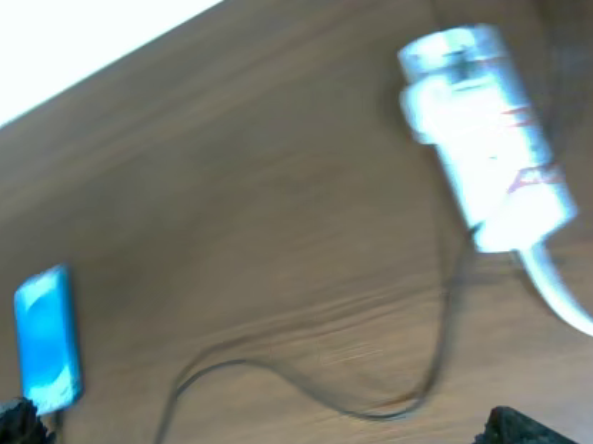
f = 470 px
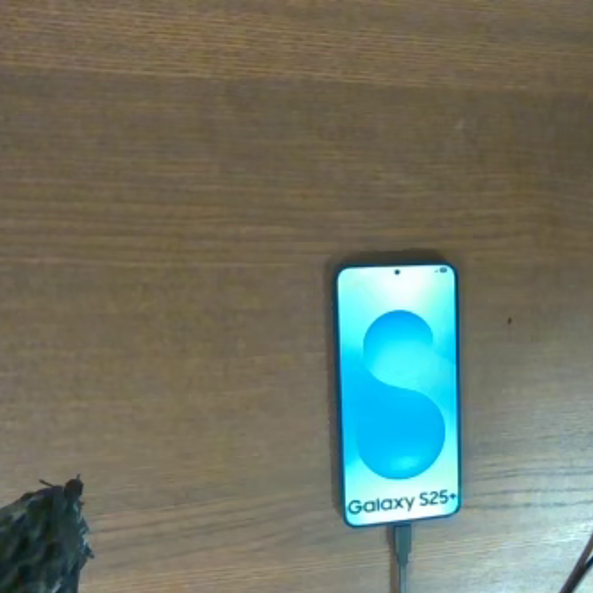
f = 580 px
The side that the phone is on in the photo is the right.
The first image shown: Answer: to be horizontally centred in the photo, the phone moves right.
